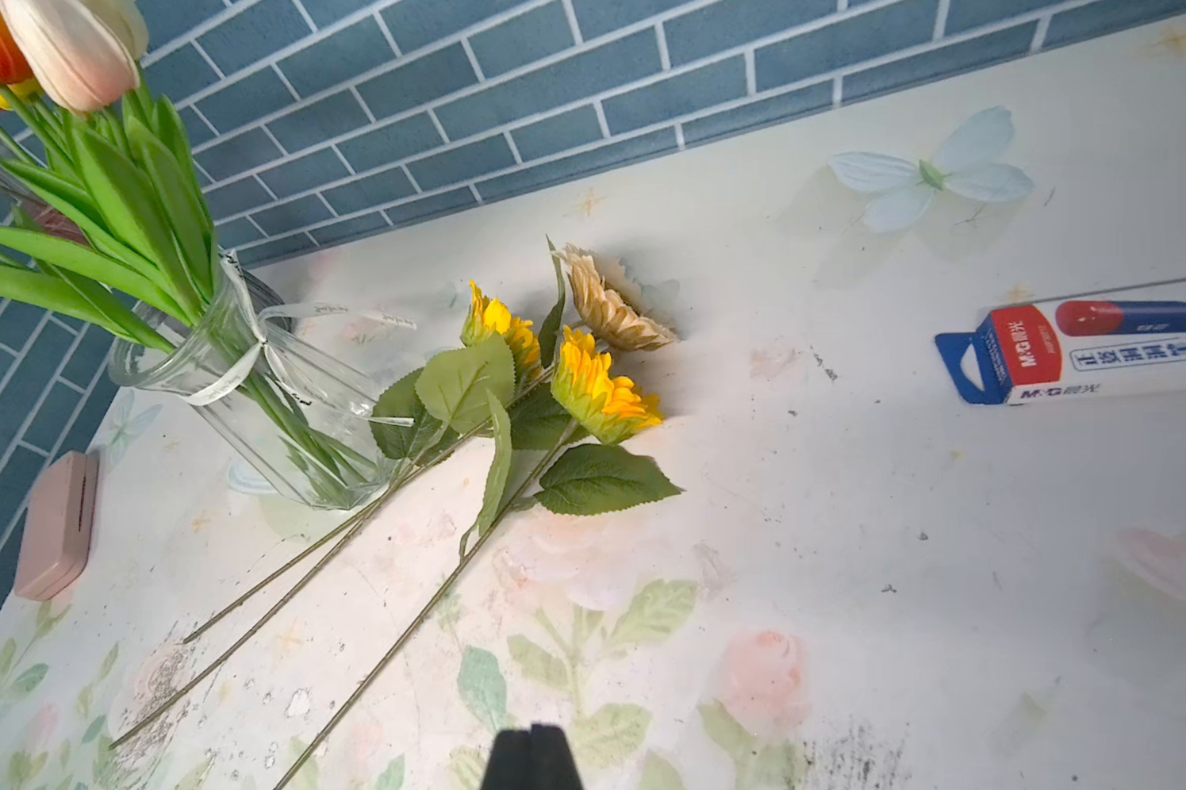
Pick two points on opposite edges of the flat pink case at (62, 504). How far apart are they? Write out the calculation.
Actual size ≈ 15.9 cm
Opposite edges: (46, 599), (72, 451)
Size in the image = √((72 − 46)² + (599 − 451)²) = 150 px
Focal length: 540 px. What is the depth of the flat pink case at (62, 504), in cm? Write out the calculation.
Depth = focal length × actual size / size in the image = 540 × 15.9 / 150 = 57.2 cm
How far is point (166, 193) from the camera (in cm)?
26.2
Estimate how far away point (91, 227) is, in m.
0.286
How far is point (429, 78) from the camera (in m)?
0.485
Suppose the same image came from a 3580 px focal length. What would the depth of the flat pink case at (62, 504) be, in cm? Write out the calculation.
Depth = focal length × actual size / size in the image = 3580 × 15.9 / 150 = 379.5 cm
